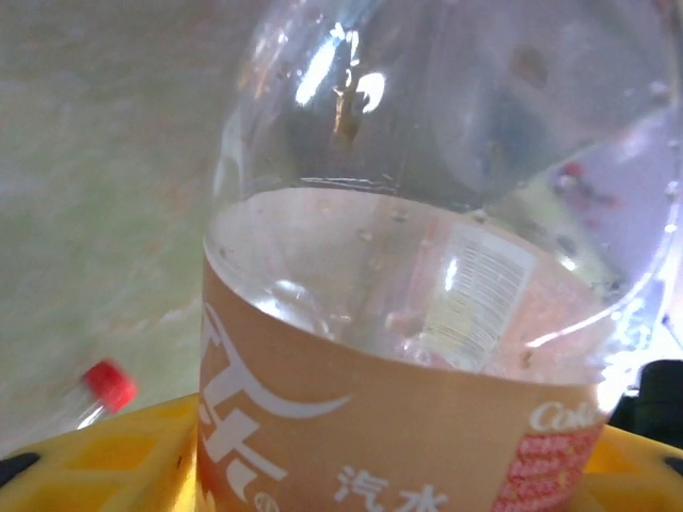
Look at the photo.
Operator: Checking: how far is pixel (114,68) from my camera right now?
Robot: 371 millimetres.
Operator: How long would a straight line from pixel (156,30) to pixel (165,53) be?
Robot: 29 millimetres.
Operator: Depth ordering question: pixel (156,30) in front of pixel (662,108) relative to the camera? Return a boolean.
Robot: False
Operator: In the actual world, pixel (114,68) is how far from pixel (184,50)?
Robot: 74 millimetres.
Operator: i need the depth for pixel (176,220)
Robot: 344 millimetres.
Operator: Of pixel (154,297) and pixel (184,50), which lies nearer to the camera?
Robot: Pixel (154,297).
Operator: Tell me the distance from the viewpoint to pixel (165,53).
Robot: 404 millimetres.
